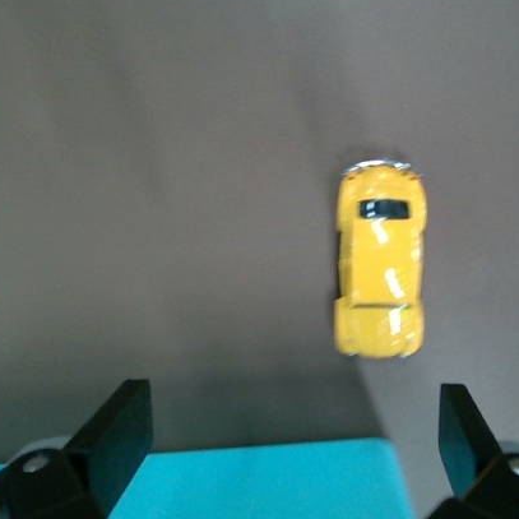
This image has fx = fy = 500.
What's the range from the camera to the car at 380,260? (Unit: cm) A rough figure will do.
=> 26 centimeters.
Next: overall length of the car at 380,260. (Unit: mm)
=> 107 millimeters.
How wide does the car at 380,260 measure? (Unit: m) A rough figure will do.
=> 0.04 meters.
